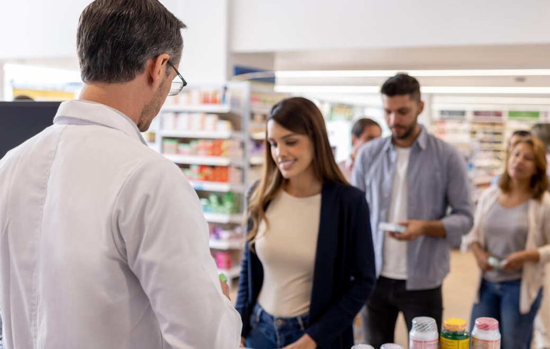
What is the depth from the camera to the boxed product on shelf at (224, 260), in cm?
622.7
